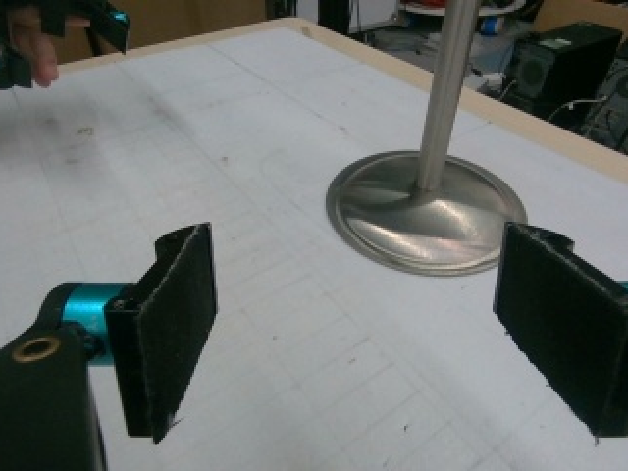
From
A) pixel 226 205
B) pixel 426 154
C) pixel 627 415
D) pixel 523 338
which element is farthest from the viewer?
pixel 226 205

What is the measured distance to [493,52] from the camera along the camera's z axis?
242.2cm

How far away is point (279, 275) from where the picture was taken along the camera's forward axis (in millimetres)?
270

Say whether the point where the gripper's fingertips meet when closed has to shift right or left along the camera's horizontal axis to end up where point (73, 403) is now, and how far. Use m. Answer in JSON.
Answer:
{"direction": "left", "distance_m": 0.037}

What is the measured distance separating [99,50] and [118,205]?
66.04 inches

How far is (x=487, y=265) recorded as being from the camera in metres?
0.274

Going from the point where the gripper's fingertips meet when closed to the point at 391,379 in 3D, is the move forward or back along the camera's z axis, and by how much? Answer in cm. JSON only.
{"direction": "forward", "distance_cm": 10.4}

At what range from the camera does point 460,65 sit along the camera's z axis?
24.7 cm

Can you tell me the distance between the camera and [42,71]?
363 millimetres

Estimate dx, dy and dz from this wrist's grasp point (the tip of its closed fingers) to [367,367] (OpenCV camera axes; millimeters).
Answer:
(20, 62, 109)

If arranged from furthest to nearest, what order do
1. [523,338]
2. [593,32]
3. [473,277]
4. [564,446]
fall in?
[593,32] → [473,277] → [564,446] → [523,338]

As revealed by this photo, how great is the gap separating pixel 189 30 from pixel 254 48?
1391 millimetres

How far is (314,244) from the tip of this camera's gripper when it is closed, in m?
0.179

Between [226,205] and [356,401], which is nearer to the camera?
[356,401]

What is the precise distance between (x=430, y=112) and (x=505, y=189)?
0.102m

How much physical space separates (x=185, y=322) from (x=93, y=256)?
0.238 m

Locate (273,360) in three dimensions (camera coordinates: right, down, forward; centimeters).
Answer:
(-2.1, 6.6, 22.5)

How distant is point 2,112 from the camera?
45.0 cm

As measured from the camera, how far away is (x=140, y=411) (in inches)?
2.72

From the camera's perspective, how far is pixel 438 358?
0.225 m

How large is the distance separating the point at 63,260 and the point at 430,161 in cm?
25.8

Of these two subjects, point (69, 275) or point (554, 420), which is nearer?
point (554, 420)

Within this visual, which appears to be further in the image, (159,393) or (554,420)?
(554,420)

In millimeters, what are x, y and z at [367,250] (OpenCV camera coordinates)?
(36, 10, 282)

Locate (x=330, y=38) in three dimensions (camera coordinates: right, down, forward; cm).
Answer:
(2.6, -31.3, 67.5)

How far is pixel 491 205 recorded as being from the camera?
12.27 inches

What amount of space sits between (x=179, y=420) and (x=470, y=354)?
0.494ft
